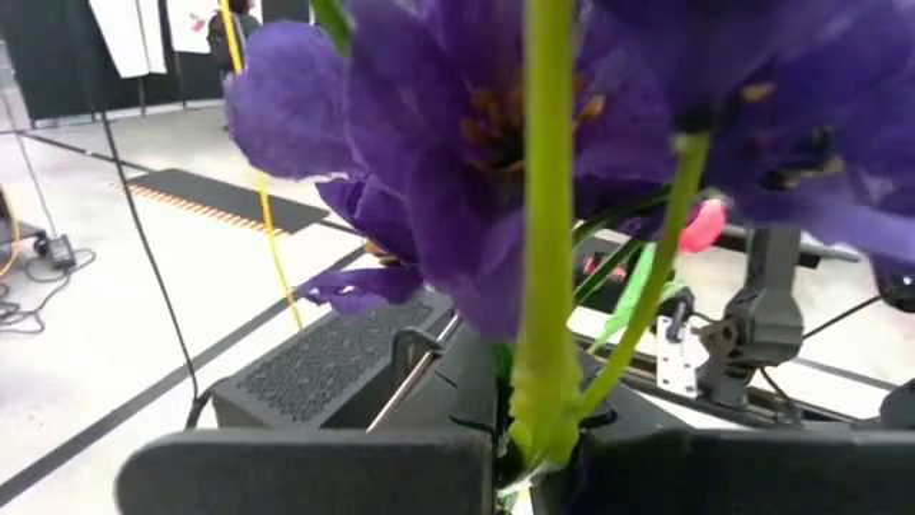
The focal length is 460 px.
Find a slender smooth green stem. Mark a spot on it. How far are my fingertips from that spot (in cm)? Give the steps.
Where the fingertips would meet: pixel (504, 343), depth: about 11.0 cm
Slender smooth green stem: pixel (694, 142), depth: about 6.5 cm
Forward = object depth - fingertip depth = 6.5 - 11.0 = -4.5 cm
Right of the fingertips: about 2.3 cm
Down from the fingertips: about -3.6 cm
Distance = sqrt(forward^2 + right^2 + down^2) = sqrt((-4.5)^2 + 2.3^2 + (-3.6)^2) = 6.2 cm
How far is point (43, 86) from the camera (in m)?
3.967
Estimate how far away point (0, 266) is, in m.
2.237
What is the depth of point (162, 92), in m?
4.930
